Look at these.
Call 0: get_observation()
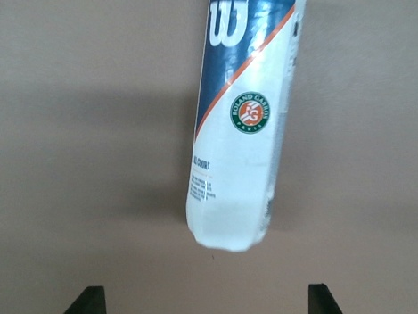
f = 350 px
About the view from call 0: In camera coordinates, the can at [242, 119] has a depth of 0.25 m.
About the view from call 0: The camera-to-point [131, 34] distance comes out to 0.32 m.
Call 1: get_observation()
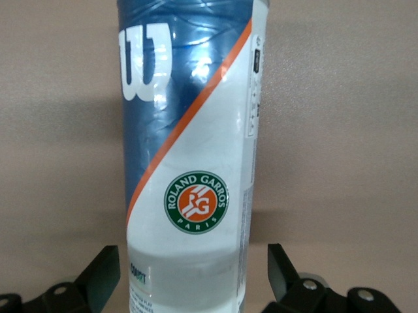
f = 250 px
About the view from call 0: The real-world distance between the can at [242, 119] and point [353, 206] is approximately 0.15 m.
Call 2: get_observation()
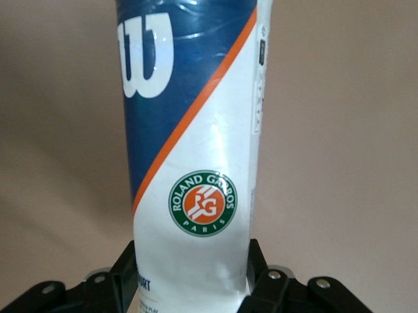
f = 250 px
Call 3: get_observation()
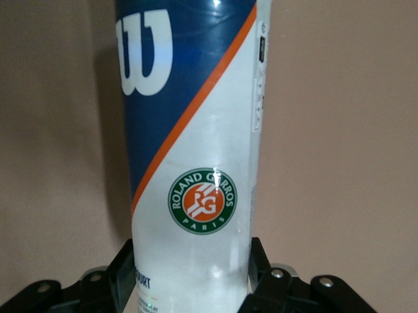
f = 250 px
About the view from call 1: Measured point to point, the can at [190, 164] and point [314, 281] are 0.07 m apart.
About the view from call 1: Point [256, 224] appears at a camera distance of 0.19 m.
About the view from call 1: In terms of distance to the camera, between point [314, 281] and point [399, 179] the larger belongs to point [399, 179].
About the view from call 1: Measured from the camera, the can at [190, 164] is 0.11 m away.
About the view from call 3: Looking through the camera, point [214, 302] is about 0.12 m away.
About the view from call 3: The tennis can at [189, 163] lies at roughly 0.10 m from the camera.
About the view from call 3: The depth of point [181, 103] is 0.10 m.
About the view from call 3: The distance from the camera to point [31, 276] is 0.19 m.
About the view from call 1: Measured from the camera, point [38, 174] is 0.18 m away.
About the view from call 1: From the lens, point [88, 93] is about 0.17 m away.
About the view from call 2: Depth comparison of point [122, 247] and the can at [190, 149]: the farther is point [122, 247].
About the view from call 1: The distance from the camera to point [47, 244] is 0.20 m.
